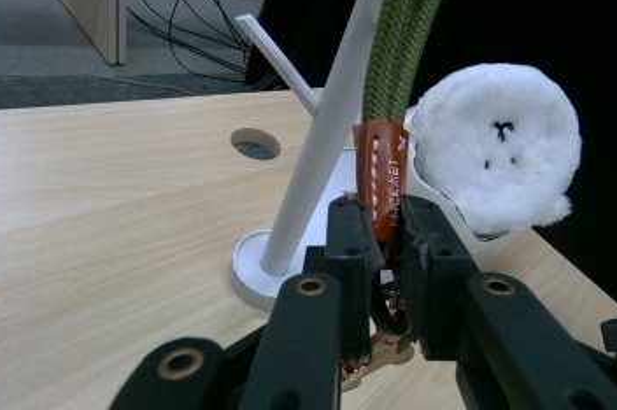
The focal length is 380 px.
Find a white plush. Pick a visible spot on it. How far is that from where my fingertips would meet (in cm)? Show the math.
Where the fingertips would meet: at (382, 225), depth ≈ 11.4 cm
White plush: at (502, 169), depth ≈ 29.3 cm
Forward = object depth - fingertip depth = 29.3 - 11.4 = 17.9 cm
Right of the fingertips ≈ 10.7 cm
Down from the fingertips ≈ -3.1 cm
Total distance = √(forward² + right² + down²) = √(17.9² + 10.7² + (-3.1)²) = 21.1 cm
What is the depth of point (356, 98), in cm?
17.4
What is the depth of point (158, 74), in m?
1.437
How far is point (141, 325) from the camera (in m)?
0.212
